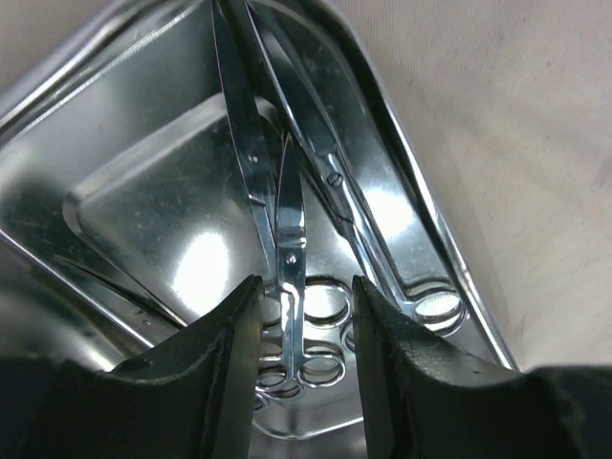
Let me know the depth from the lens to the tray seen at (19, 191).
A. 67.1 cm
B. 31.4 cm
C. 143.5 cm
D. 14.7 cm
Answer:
D
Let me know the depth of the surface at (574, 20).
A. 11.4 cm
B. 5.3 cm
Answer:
A
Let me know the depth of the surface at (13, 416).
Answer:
3.0 cm
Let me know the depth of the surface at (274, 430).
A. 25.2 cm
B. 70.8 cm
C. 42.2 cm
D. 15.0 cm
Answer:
A
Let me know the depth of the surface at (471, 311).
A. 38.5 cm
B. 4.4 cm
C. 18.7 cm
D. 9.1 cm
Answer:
C
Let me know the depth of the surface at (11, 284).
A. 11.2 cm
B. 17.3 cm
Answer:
B
